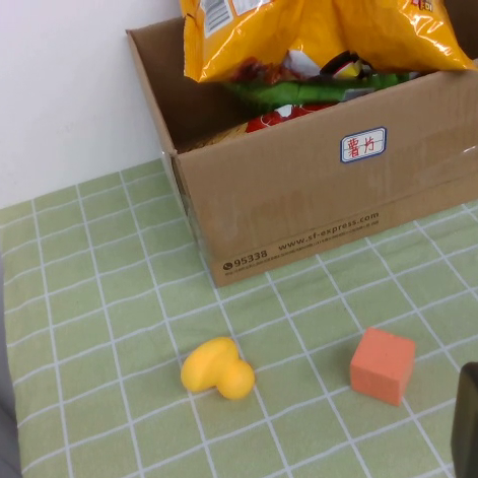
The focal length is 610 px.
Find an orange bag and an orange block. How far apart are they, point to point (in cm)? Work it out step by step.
Orange bag: pixel (236, 40), depth ≈ 46.4 cm
Orange block: pixel (383, 359), depth ≈ 44.2 cm
Difference in the image plane ≈ 26.0 cm
Depth difference = 46.4 − 44.2 = 2.2 cm
Distance = √(difference in the image plane² + depth difference²) = √(26.0² + 2.2²) = 26.1 cm
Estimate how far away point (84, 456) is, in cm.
45.6
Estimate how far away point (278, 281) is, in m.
0.549
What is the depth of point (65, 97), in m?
0.612
